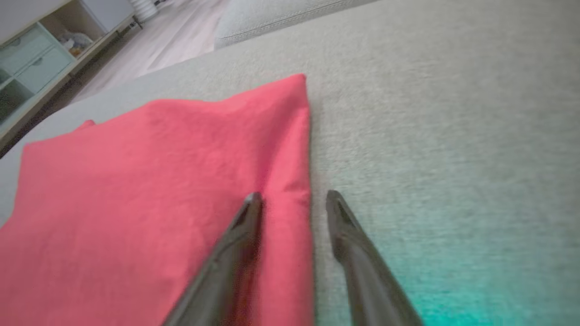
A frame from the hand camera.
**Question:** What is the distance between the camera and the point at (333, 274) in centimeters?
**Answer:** The photo places the point at (333, 274) at a depth of 8.5 centimetres.

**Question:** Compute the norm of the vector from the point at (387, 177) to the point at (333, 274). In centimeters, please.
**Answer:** Going straight from the point at (387, 177) to the point at (333, 274) covers 4.7 centimetres.

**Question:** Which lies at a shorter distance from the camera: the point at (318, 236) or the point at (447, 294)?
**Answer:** The nearer to the camera, of the point at (318, 236) and the point at (447, 294), is the point at (447, 294).

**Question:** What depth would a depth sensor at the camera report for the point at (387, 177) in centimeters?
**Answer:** The camera is separated from the point at (387, 177) by 9.7 centimetres.

